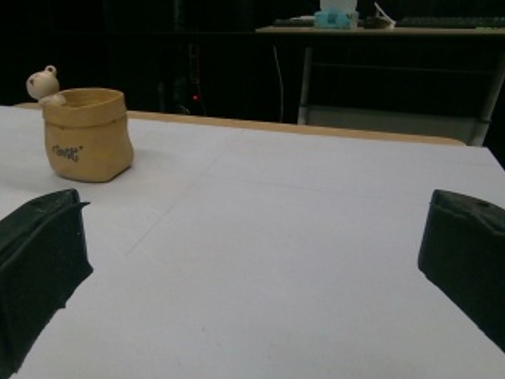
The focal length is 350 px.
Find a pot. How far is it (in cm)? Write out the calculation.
Position in the image: (86, 134)
Edge pixels: (46, 139), (128, 131)
Size in pixels = √((128 - 46)² + (139 - 131)²) = 82 px
Actual size ≈ 7.6 cm
Depth = focal length × actual size / size in pixels = 350 × 7.6 / 82 = 32.4 cm
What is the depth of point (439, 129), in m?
1.57
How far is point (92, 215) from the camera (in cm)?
29.0
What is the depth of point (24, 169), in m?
0.38
